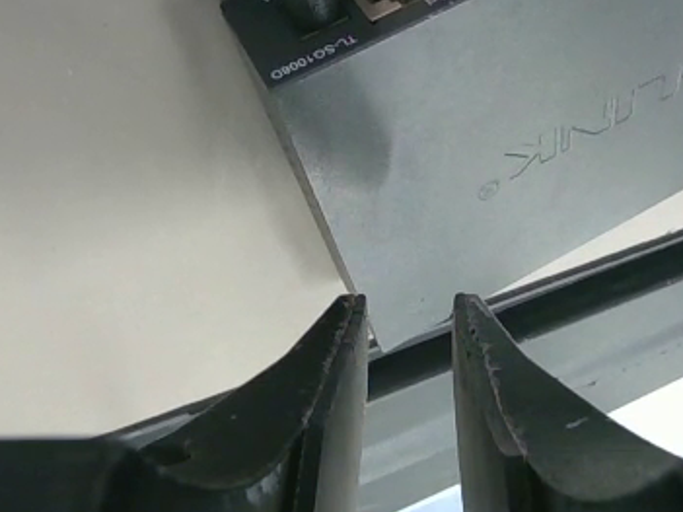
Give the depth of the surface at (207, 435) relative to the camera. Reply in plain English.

The depth is 8.2 cm.

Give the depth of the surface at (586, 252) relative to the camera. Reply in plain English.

The depth is 27.5 cm.

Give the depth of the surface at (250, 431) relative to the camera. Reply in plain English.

The depth is 8.4 cm.

